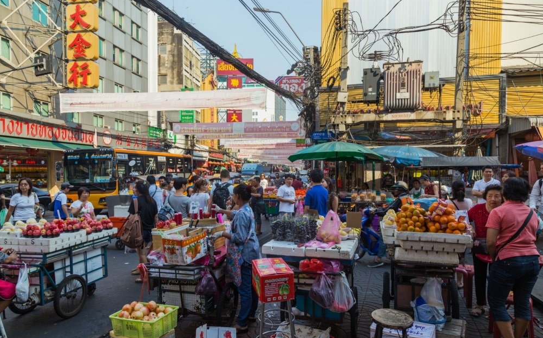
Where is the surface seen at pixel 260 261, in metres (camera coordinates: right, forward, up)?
(-0.11, 3.66, -0.95)

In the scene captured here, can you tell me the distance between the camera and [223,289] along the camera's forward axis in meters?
4.43

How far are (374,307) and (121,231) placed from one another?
15.4 feet

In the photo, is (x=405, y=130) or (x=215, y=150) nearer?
(x=405, y=130)

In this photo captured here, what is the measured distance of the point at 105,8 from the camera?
25.7 metres

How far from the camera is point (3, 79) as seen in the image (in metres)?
16.5

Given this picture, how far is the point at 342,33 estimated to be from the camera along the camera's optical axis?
14.3 metres

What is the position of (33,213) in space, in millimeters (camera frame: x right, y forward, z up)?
(-5253, 7905, -979)

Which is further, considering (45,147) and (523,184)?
(45,147)

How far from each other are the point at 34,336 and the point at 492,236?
5.38 meters

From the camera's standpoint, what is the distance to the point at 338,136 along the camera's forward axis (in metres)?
15.3

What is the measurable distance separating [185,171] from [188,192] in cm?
1185

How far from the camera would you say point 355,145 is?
380 inches

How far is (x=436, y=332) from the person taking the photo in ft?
12.6

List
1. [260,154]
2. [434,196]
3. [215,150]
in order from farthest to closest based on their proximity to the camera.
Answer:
[215,150] > [260,154] > [434,196]

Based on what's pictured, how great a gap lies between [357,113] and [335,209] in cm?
789

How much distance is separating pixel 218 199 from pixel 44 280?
4128mm

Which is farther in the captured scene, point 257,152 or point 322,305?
point 257,152

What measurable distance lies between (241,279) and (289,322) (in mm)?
1134

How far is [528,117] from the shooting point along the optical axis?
44.0ft

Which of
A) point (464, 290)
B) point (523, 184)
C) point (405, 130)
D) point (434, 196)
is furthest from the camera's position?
point (405, 130)

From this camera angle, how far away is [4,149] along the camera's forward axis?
56.9 feet

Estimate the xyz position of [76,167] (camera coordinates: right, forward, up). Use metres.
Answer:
(-8.05, 14.76, 0.04)
